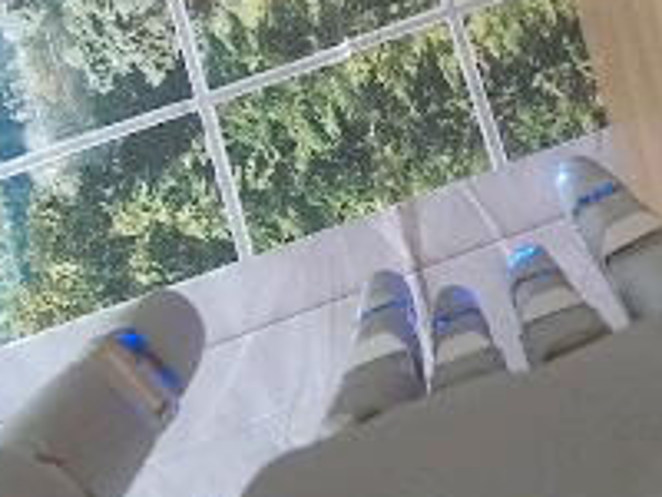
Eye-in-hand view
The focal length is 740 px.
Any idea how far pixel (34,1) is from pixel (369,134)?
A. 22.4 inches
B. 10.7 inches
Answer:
B
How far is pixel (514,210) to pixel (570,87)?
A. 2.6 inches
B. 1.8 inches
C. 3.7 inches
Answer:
C
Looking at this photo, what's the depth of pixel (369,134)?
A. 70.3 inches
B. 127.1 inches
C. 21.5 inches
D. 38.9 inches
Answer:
C
